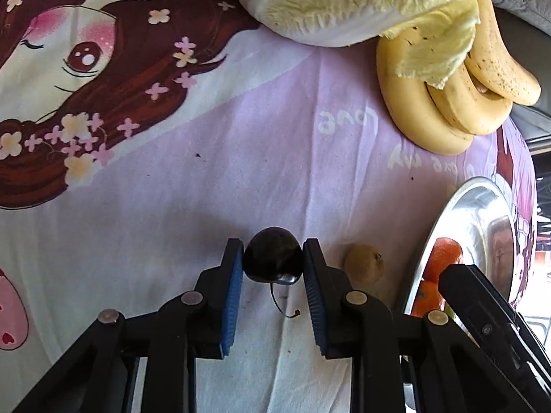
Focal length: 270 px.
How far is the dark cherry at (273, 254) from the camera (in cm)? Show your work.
True span ≈ 2.5 cm
Edges: (270, 283), (277, 227)
Apparent span = √((277 − 270)² + (283 − 227)²) = 56 px
Depth = focal length × true span / apparent span = 270 × 2.5 / 56 = 12.1 cm
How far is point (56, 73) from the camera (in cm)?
10.7
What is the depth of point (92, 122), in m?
0.115
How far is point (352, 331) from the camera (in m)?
0.069
